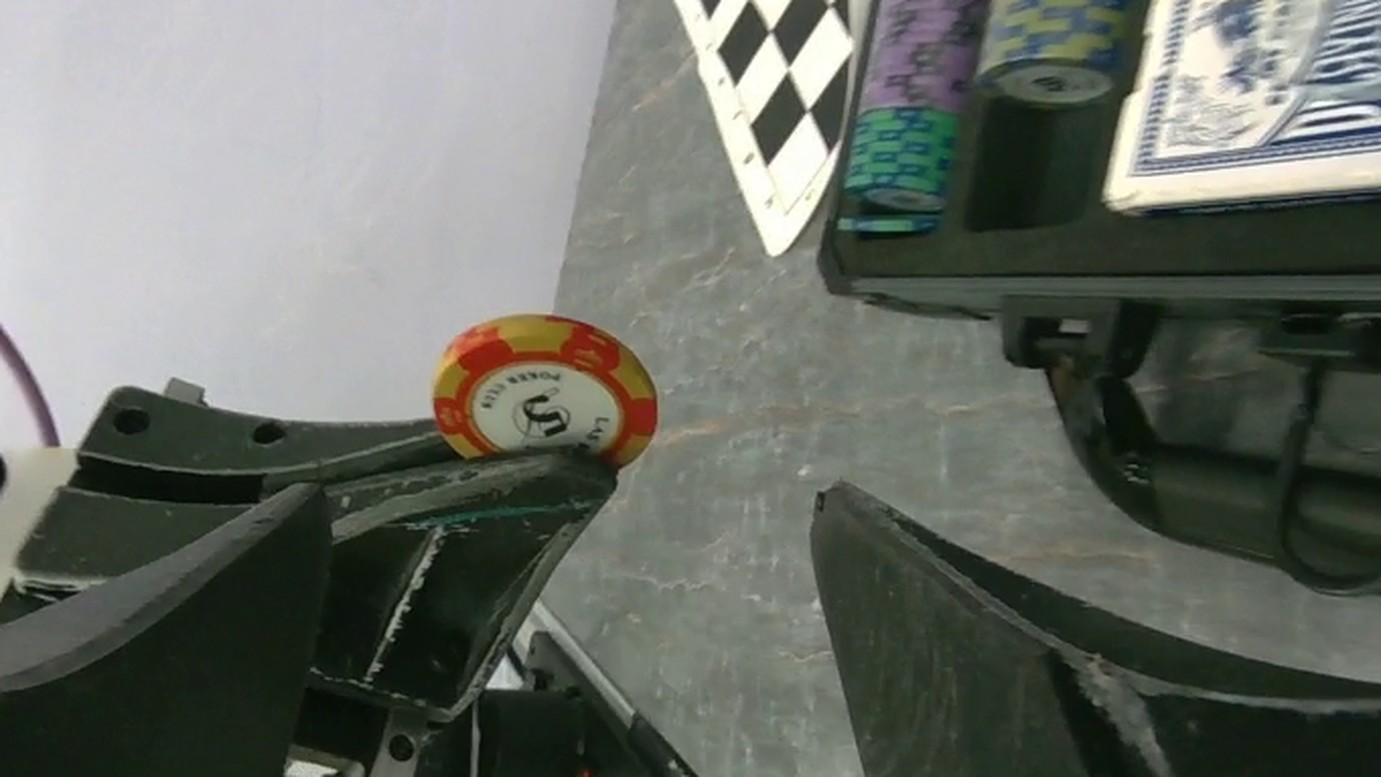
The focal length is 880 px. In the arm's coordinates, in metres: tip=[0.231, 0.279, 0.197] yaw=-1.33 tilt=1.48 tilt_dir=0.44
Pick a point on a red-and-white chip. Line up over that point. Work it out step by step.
Red-and-white chip: pixel (544, 384)
Spot straight below the gripper: (1241, 608)
Error right in the image ≈ 0.005 m (as if seen from straight overhead; perspective puts the point's pixel left of the landing spot)
Error up in the image ≈ 0.018 m
Image right, in the arm's axes = (cos(yaw), sin(yaw)) = (cos(-1.33), sin(-1.33)) = (0.238, -0.971)
Image up, in the arm's axes = (-sin(yaw), cos(yaw)) = (0.971, 0.238)
Move = error right × image right + error up × image up = 0.005 × (0.238, -0.971) + 0.018 × (0.971, 0.238) = (0.019, -0.001) m
Goal = tip + move = (0.231, 0.279) + (0.019, -0.001) = (0.250, 0.278) m
Distance to move = √(0.019² + (-0.001)²) = 0.019 m
Lined up before moving (within 0.02 m)? 0.019 < 0.02, so yes
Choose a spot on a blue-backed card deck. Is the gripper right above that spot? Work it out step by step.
Blue-backed card deck: pixel (1284, 100)
Spot straight below the gripper: (1241, 608)
Error right in the image ≈ 0.071 m
Error up in the image ≈ 0.083 m
Image right, in the arm's axes = (cos(yaw), sin(yaw)) = (cos(-1.33), sin(-1.33)) = (0.238, -0.971)
Image up, in the arm's axes = (-sin(yaw), cos(yaw)) = (0.971, 0.238)
Move = error right × image right + error up × image up = 0.071 × (0.238, -0.971) + 0.083 × (0.971, 0.238) = (0.097, -0.049) m
Goal = tip + move = (0.231, 0.279) + (0.097, -0.049) = (0.328, 0.230) m
Distance to move = √(0.097² + (-0.049)²) = 0.109 m
Lined up (within 0.02 m)? 0.109 ≥ 0.02, so no
